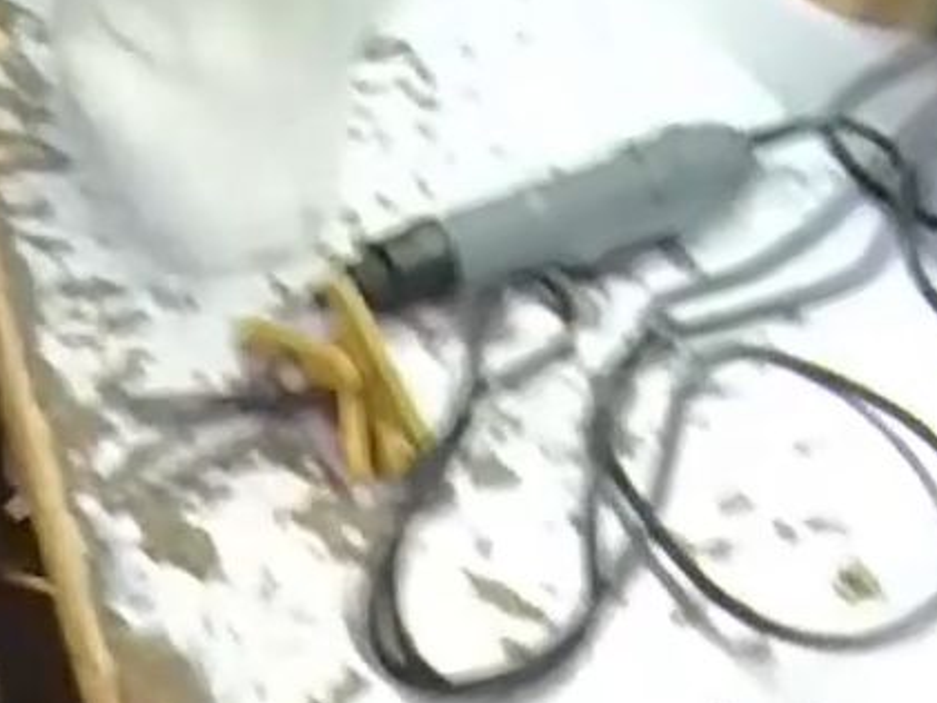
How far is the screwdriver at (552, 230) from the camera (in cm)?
63.5
